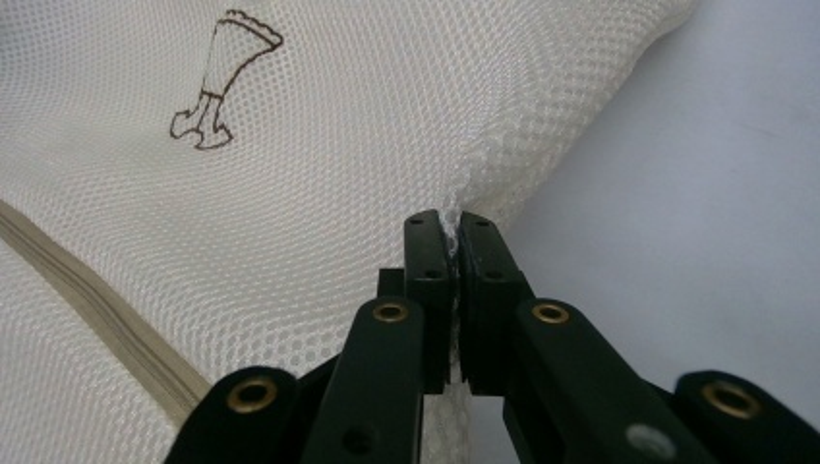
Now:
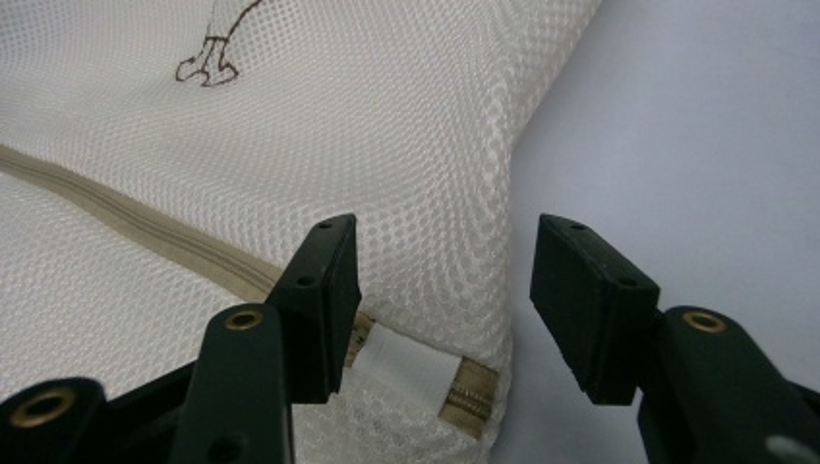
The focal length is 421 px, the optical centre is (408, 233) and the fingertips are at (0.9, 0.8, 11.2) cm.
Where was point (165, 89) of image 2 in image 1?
[156, 146]
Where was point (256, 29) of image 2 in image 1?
[251, 89]
